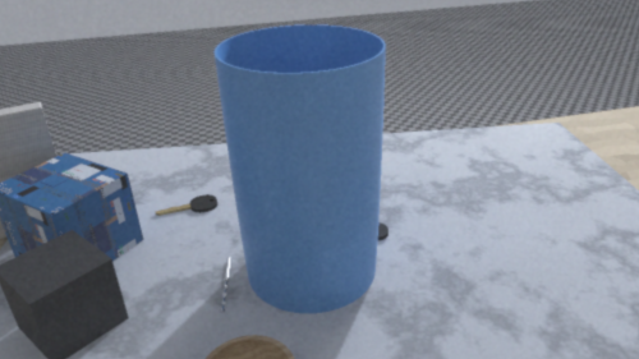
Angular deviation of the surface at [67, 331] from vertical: 0°
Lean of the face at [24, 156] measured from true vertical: 0°
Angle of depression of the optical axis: 30°
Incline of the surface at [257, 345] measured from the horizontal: 78°
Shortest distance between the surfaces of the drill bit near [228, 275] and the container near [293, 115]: 13 millimeters
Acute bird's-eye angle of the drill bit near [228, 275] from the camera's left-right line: 86°
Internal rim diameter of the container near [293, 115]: 94 millimeters
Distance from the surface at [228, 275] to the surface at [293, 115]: 151 millimeters
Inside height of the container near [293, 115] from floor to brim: 156 millimeters
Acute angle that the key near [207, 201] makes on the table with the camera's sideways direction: 19°
